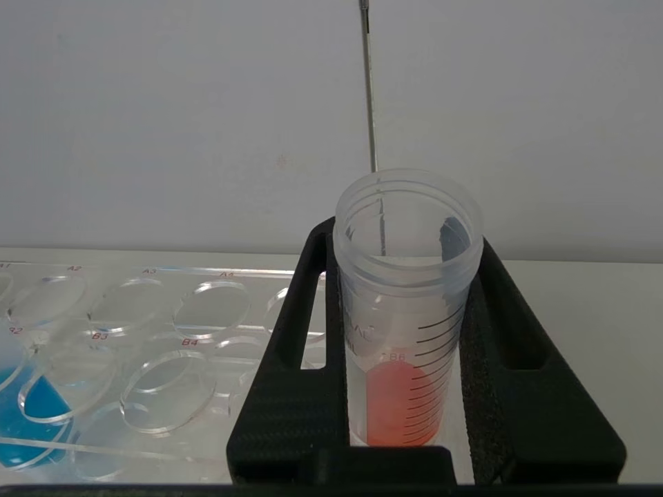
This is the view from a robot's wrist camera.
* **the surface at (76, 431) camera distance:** 21.9 centimeters
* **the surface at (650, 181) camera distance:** 24.9 centimeters
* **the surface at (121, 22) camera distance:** 24.2 centimeters
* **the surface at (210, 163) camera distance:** 29.0 centimeters
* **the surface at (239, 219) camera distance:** 31.2 centimeters
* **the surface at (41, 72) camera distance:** 27.0 centimeters
